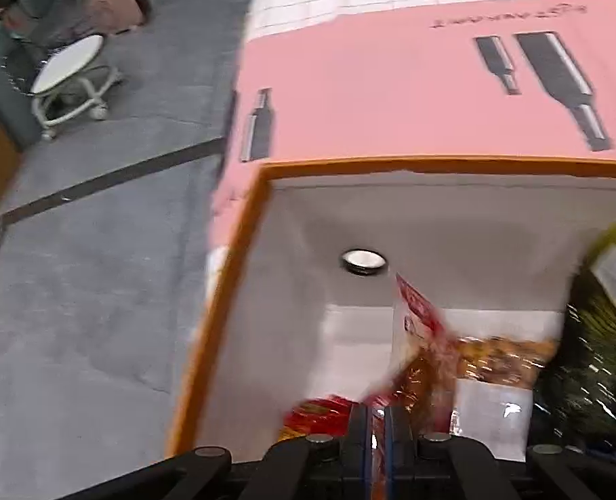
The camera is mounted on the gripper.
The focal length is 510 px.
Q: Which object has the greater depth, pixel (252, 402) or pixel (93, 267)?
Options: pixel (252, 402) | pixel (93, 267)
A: pixel (93, 267)
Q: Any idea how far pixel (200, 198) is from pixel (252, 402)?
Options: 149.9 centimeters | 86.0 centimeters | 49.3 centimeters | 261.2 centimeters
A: 86.0 centimeters
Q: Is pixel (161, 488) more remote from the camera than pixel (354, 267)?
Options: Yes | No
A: No
